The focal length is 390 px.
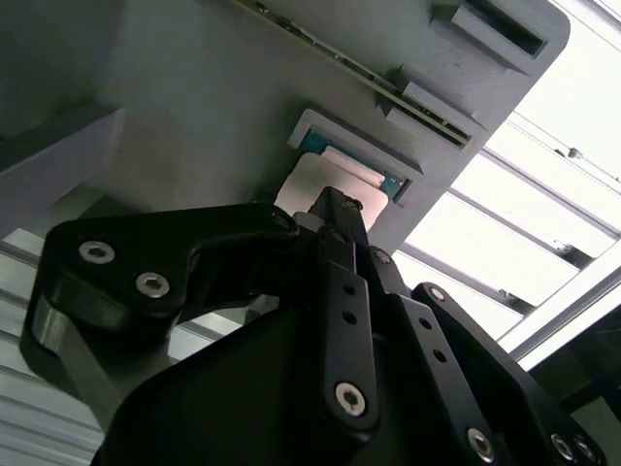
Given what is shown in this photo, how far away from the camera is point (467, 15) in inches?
4.69

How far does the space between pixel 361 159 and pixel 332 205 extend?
28 mm

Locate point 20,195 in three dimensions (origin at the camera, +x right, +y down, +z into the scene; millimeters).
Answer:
(-92, -11, 121)

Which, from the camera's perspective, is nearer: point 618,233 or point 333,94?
point 333,94

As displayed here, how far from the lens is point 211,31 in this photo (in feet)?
0.485

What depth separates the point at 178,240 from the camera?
8.5 cm

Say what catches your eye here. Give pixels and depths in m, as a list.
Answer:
- cpu (313, 179): 0.162 m

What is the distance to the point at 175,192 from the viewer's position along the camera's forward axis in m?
0.185

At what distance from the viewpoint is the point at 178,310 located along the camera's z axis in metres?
0.070

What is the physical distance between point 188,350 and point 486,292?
0.190 meters

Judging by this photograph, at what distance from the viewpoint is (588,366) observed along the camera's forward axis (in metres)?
1.194

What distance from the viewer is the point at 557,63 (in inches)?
6.03

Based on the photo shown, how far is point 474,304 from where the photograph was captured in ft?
0.722

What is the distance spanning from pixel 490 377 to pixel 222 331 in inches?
7.13

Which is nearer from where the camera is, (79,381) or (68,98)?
(79,381)

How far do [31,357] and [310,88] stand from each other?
0.422ft

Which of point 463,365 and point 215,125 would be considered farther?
point 215,125

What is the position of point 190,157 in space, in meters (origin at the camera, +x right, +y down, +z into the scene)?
(-0.054, -0.034, 0.175)
